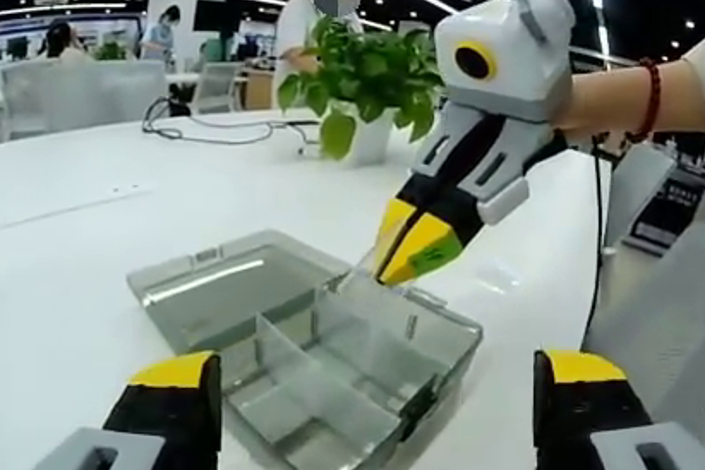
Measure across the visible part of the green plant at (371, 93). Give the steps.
True size ≈ 29.7 cm
Edges: (285, 81), (433, 102)
Apparent size = √((433 − 285)² + (102 − 81)²) = 149 px
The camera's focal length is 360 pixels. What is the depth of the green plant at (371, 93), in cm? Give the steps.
Distance from the camera = focal length × true size / apparent size = 360 × 29.7 / 149 = 71.8 cm
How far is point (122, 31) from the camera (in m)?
4.288
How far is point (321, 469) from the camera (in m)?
0.161
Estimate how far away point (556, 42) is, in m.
0.170
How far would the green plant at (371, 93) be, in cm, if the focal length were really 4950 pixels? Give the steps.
Distance from the camera = focal length × true size / apparent size = 4950 × 29.7 / 149 = 986.7 cm
